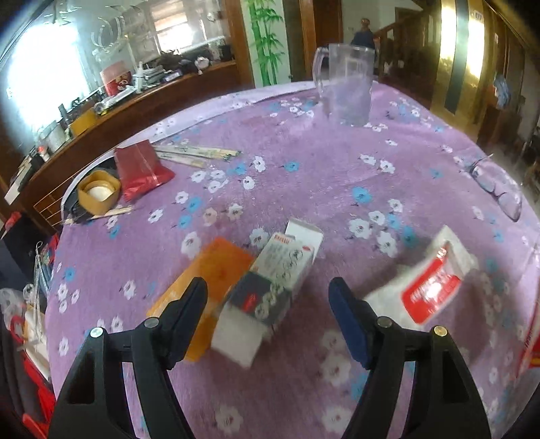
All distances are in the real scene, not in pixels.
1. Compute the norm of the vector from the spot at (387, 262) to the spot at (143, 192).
The distance of the spot at (387, 262) from the spot at (143, 192) is about 329mm.
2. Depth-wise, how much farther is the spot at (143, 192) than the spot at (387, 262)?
Depth-wise, the spot at (143, 192) exceeds the spot at (387, 262) by 101mm.
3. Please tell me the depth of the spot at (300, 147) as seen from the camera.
The camera is separated from the spot at (300, 147) by 290mm.
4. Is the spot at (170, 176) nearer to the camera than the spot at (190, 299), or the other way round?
Checking the spot at (190, 299) against the spot at (170, 176), the one with less depth is the spot at (190, 299).
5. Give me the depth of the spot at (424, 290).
Judging by eye, the spot at (424, 290) is 122mm from the camera.
